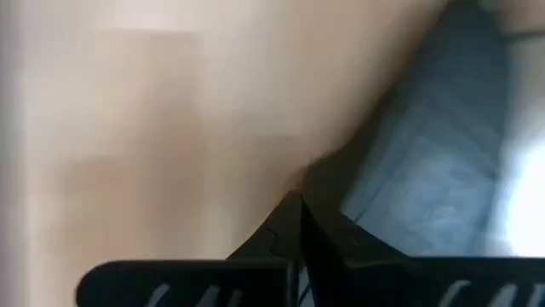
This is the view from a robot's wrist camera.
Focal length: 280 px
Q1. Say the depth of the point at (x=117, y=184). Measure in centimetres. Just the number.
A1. 15.0

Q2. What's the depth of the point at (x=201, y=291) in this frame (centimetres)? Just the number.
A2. 3.6

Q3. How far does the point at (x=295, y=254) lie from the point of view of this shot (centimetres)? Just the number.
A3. 6.1

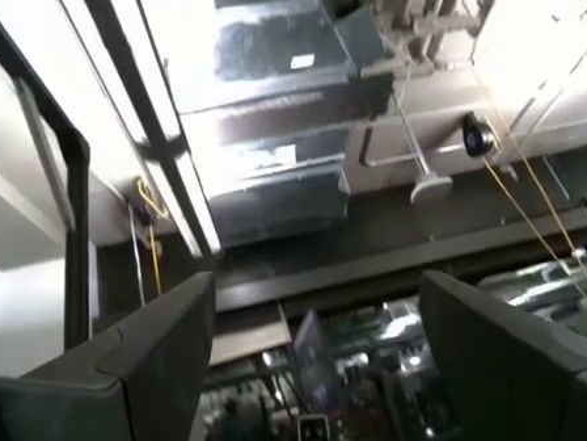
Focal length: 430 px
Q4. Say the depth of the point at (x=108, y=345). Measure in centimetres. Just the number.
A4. 6.7

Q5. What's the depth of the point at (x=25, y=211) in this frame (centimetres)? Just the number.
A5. 257.7

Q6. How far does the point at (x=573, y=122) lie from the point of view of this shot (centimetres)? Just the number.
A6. 400.5

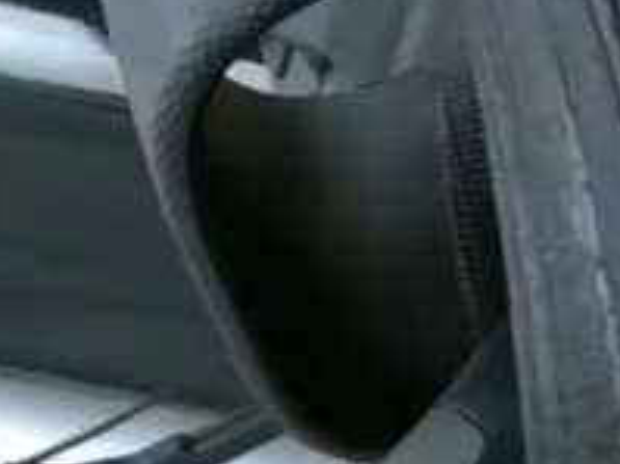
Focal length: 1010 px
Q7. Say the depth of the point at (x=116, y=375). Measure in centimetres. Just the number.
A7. 327.0

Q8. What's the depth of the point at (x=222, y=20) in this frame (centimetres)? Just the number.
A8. 8.6

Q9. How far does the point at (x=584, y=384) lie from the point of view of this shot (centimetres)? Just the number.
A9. 5.6

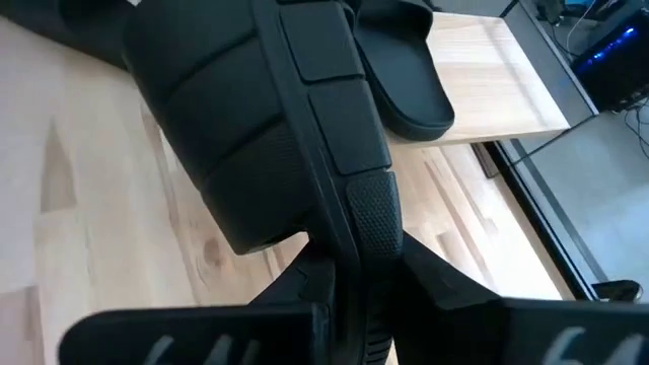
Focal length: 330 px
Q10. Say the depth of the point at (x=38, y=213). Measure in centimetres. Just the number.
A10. 32.9

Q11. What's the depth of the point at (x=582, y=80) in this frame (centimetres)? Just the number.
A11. 260.7

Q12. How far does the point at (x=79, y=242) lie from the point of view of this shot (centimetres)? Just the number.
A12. 33.0

